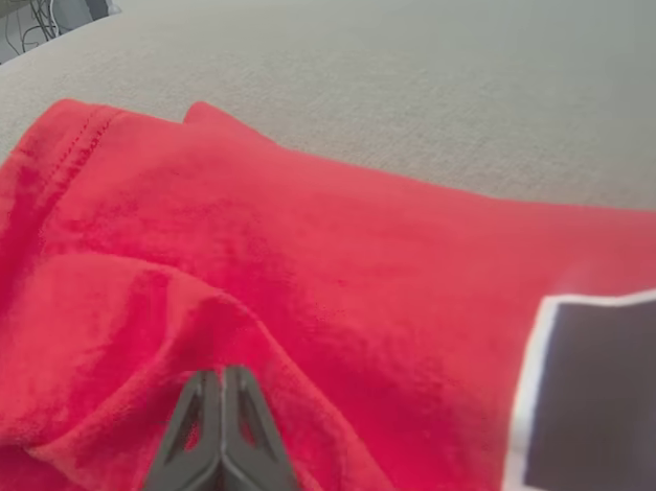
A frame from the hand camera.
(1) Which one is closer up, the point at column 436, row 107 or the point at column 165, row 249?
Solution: The point at column 165, row 249.
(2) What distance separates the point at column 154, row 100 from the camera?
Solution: About 0.329m.
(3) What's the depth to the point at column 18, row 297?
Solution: About 0.114m.
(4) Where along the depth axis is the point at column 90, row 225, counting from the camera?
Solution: About 0.124m.
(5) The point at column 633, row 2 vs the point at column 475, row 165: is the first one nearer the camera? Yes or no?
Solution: No.
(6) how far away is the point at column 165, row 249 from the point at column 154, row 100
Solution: About 0.235m.
